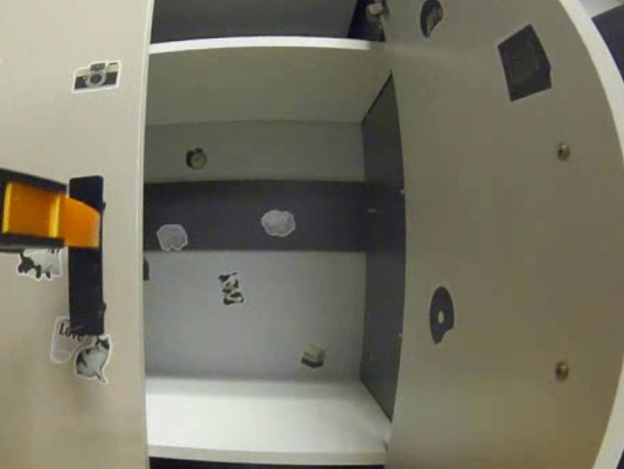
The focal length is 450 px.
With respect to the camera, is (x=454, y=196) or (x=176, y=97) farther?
(x=176, y=97)

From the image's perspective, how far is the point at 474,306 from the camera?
0.243m

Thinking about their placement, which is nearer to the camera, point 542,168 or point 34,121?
point 542,168

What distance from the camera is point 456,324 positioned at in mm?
263

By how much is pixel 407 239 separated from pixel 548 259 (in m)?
0.194

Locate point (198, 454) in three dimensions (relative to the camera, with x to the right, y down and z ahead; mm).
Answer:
(-99, 228, 345)

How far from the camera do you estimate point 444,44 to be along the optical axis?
0.269 meters

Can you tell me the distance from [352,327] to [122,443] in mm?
395

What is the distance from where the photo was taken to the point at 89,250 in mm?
315

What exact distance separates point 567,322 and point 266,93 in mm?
504

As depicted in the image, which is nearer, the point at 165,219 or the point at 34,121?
the point at 34,121

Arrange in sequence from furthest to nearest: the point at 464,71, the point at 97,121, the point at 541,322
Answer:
the point at 97,121, the point at 464,71, the point at 541,322

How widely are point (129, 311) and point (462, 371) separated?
265 mm

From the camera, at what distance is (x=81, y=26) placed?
376mm

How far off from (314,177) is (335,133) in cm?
9.0

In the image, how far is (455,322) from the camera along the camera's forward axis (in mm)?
266

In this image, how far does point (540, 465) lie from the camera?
0.146 m

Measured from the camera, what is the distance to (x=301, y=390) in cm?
54.7

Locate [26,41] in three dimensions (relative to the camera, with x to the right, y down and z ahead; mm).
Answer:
(-290, -272, 375)

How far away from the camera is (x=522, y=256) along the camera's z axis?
19.7 cm

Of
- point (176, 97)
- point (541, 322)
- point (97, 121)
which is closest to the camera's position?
point (541, 322)

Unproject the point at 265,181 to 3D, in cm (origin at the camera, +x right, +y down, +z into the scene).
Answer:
(-6.7, -9.2, 66.0)

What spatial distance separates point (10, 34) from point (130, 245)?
1.119ft
